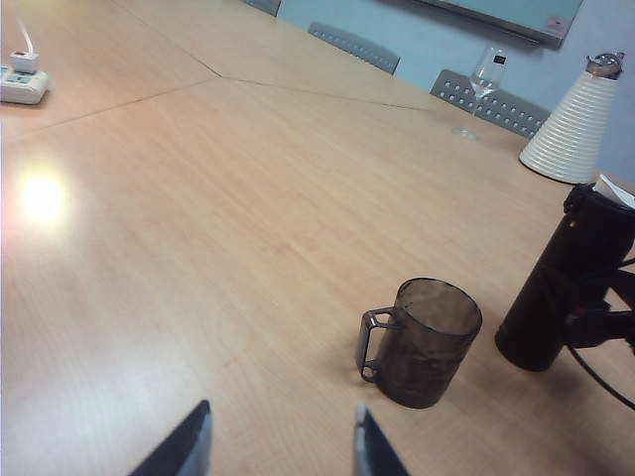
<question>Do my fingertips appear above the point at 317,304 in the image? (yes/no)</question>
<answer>no</answer>
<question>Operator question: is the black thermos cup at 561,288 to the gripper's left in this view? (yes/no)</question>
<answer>no</answer>
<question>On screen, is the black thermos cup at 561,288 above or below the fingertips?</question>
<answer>above</answer>
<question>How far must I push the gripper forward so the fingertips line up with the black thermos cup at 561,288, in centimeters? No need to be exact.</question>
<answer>approx. 22 centimeters</answer>
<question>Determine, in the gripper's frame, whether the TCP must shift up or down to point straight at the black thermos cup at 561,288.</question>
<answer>down</answer>
